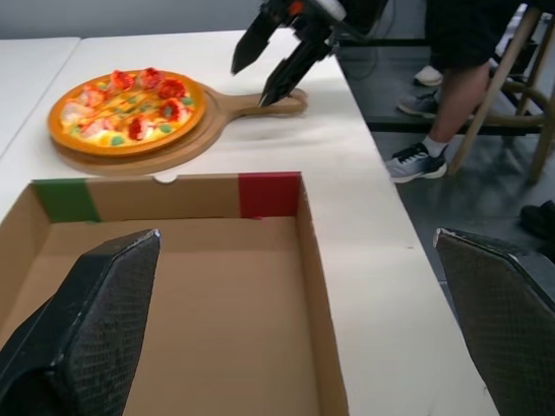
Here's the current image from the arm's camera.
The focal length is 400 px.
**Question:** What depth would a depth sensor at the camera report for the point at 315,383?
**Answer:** 24.3 centimeters

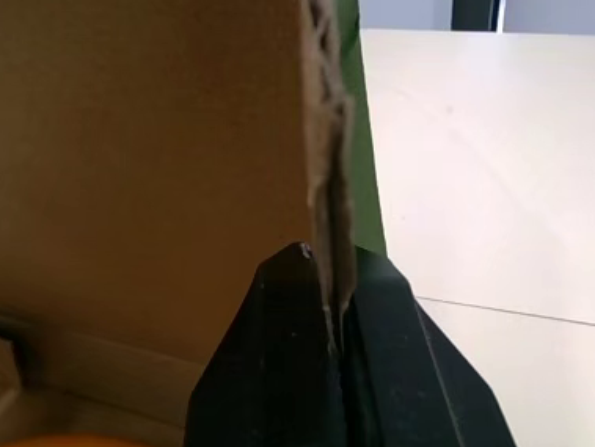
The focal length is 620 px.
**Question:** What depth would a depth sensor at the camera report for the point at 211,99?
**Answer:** 10.4 centimeters

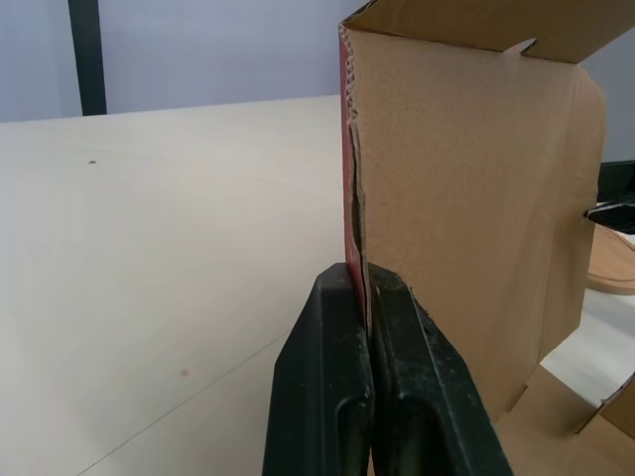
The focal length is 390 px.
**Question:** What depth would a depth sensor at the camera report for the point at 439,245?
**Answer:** 13.3 centimeters

